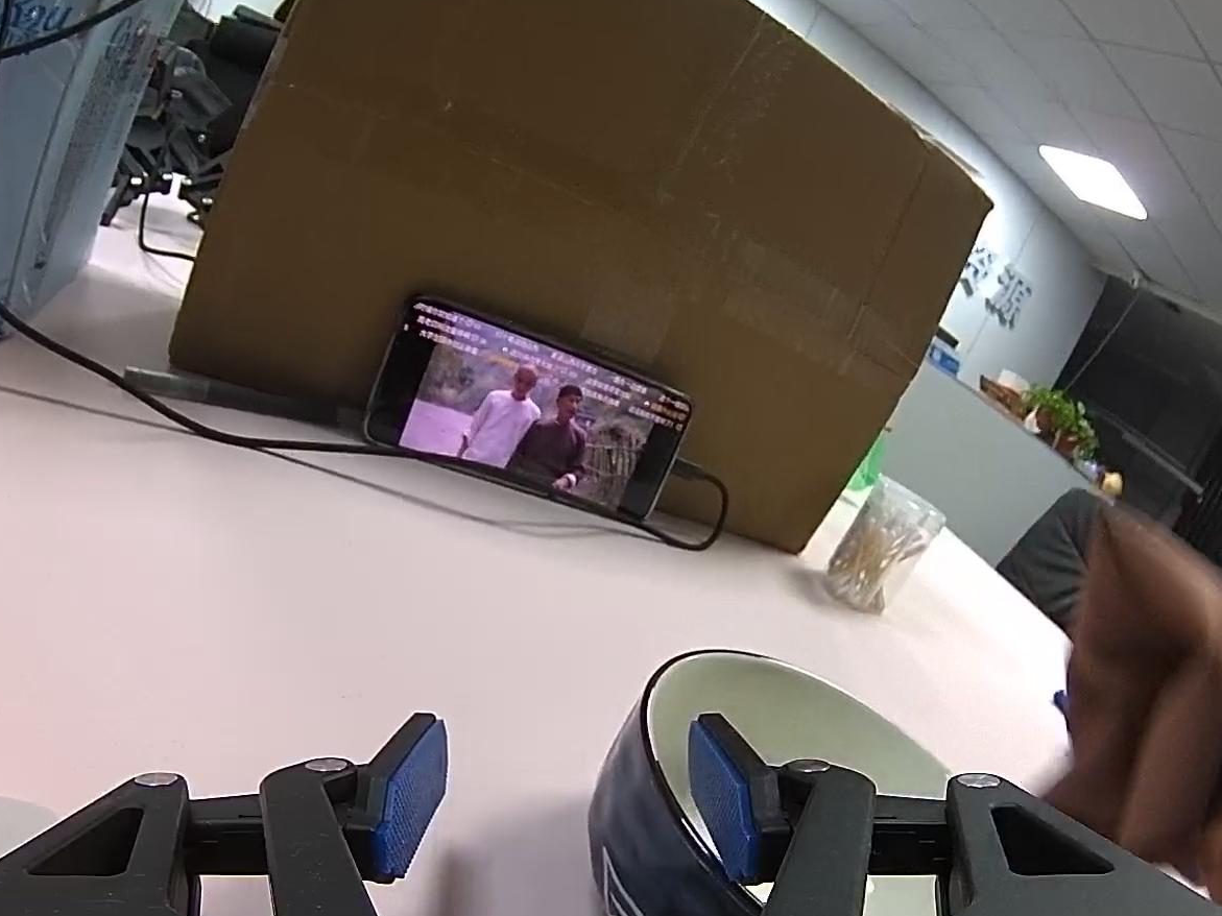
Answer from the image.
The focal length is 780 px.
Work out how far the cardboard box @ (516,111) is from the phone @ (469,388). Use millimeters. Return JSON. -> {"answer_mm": 135}
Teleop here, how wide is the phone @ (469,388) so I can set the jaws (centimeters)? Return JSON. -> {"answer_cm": 7.4}
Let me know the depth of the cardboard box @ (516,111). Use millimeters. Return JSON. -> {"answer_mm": 318}
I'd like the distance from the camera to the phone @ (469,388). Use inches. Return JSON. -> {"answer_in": 14.5}
